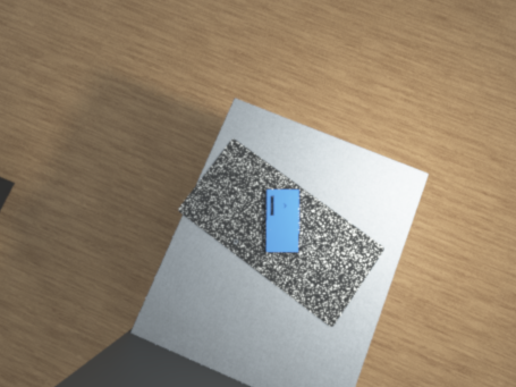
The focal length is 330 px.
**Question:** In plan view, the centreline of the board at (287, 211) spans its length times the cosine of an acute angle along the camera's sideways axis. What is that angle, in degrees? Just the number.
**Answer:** 89

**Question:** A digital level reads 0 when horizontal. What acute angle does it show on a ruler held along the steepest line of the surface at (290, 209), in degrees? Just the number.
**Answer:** 1

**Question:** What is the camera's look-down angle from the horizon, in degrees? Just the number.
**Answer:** 85

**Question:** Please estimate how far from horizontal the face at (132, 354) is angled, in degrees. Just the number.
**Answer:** 90

